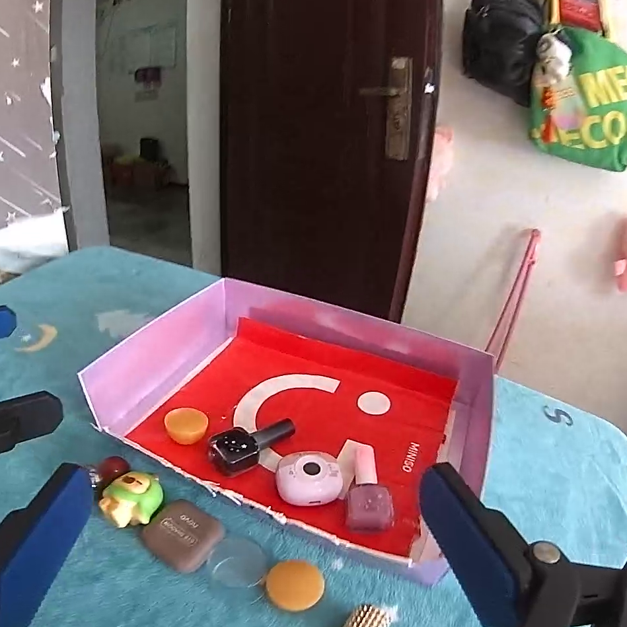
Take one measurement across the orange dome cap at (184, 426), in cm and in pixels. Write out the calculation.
True size ≈ 3.7 cm
Opposite edges: (164, 426), (208, 426)
Size in the image = 208 - 164 = 44 px
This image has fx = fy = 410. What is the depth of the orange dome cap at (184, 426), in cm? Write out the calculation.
Distance = focal length * true size / size in the image = 410 * 3.7 / 44 = 34.5 cm
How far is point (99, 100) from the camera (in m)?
4.04
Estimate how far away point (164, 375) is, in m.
0.41
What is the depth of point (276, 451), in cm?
33.6
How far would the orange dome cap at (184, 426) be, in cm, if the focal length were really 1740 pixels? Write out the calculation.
Distance = focal length * true size / size in the image = 1740 * 3.7 / 44 = 146.3 cm
